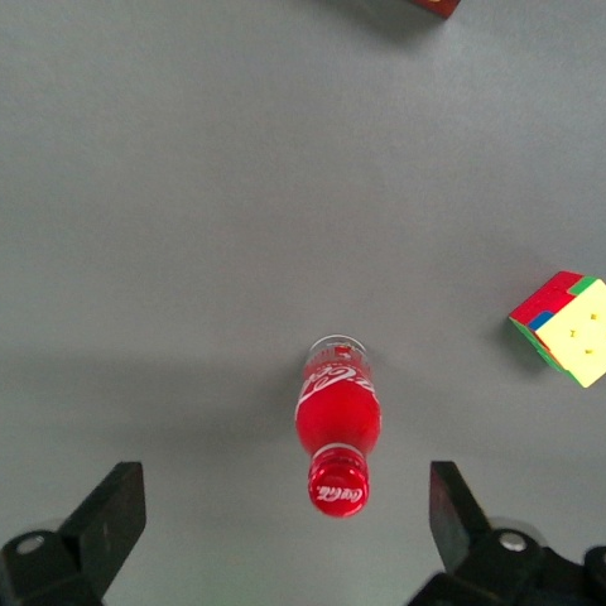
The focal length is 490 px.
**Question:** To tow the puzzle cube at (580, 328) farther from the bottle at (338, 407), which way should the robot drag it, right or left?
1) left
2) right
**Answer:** 2

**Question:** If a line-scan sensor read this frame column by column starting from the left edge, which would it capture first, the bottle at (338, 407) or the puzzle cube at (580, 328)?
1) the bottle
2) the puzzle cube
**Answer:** 1

